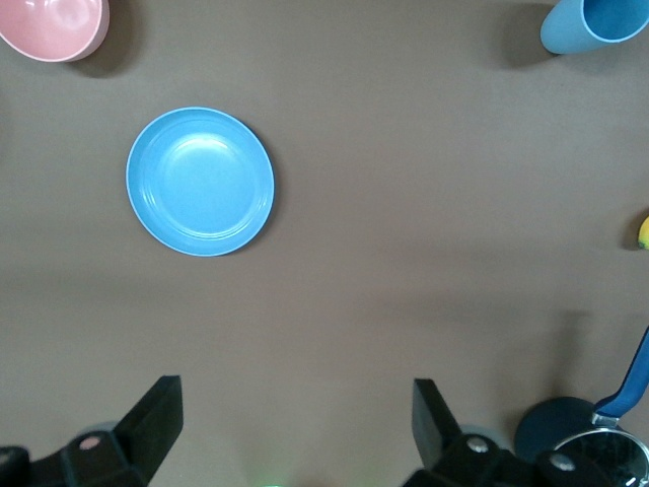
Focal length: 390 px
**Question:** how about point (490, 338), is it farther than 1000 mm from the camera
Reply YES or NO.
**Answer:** NO

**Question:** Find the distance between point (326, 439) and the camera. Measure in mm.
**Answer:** 642

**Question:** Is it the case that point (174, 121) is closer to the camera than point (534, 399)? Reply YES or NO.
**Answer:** YES

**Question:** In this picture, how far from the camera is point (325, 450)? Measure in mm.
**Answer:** 647

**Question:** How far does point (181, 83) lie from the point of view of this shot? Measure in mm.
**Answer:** 515

